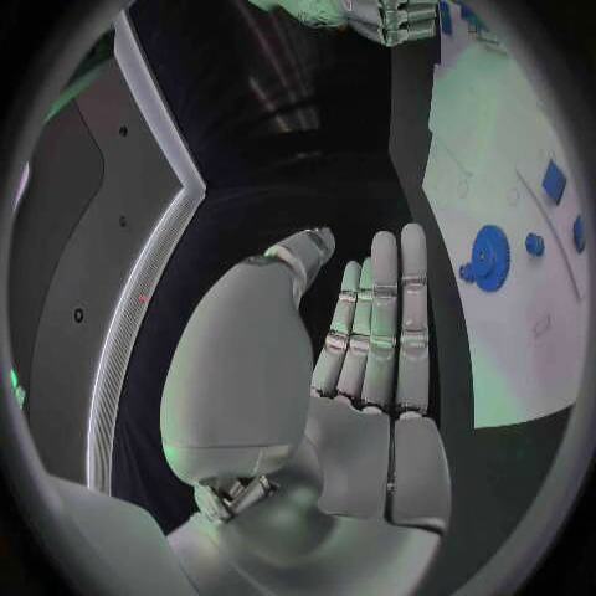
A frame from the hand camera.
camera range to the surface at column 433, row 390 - 26.1 cm
